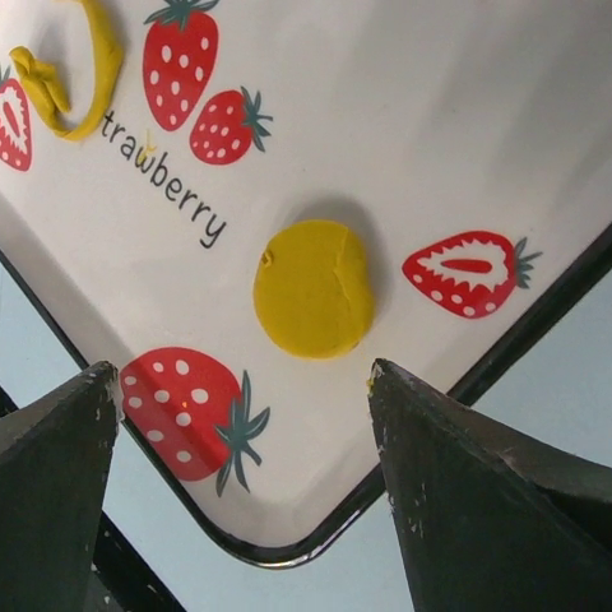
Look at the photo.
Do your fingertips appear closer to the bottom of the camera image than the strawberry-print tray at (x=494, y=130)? Yes.
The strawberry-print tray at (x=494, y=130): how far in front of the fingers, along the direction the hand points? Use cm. Approximately 8.0 cm.
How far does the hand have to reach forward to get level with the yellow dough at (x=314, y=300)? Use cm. Approximately 5.5 cm.
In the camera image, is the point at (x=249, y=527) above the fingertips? No.
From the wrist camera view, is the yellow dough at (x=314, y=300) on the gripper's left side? No.
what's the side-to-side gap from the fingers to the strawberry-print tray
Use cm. 8.4 cm right.
